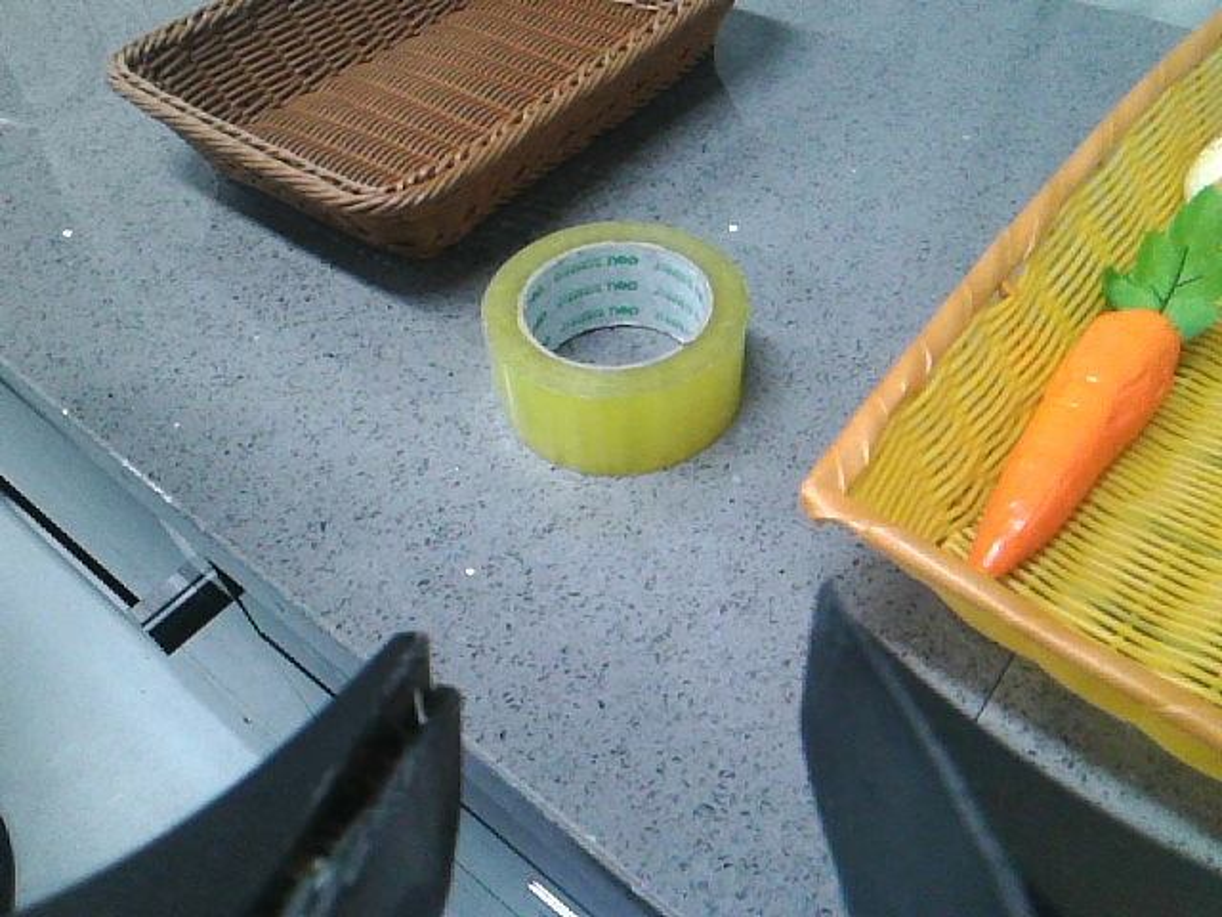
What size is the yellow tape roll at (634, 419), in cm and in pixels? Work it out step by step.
Actual size: about 10.2 cm
Edges: (489, 347), (743, 347)
Apparent size = 743 - 489 = 254 px
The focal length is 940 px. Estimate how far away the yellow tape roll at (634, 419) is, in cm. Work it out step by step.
Distance from the camera = focal length * actual size / apparent size = 940 * 10.2 / 254 = 37.7 cm
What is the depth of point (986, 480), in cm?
35.1
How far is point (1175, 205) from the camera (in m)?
0.439
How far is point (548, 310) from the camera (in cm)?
42.6
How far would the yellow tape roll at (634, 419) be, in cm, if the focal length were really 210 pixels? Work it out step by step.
Distance from the camera = focal length * actual size / apparent size = 210 * 10.2 / 254 = 8.4 cm
